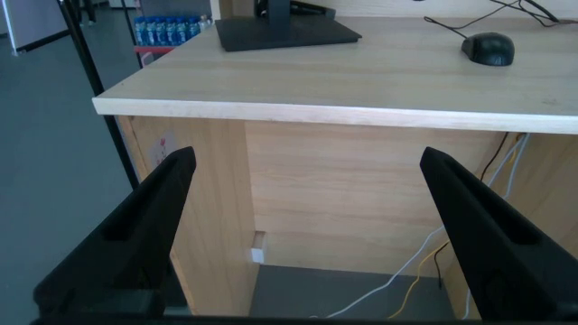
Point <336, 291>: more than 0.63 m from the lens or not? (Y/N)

Y

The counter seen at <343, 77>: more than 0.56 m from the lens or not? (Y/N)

N

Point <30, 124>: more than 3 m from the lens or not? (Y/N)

N

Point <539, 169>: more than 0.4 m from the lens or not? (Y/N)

Y

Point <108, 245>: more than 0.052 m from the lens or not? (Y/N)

Y

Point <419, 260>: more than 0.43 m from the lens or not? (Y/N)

Y

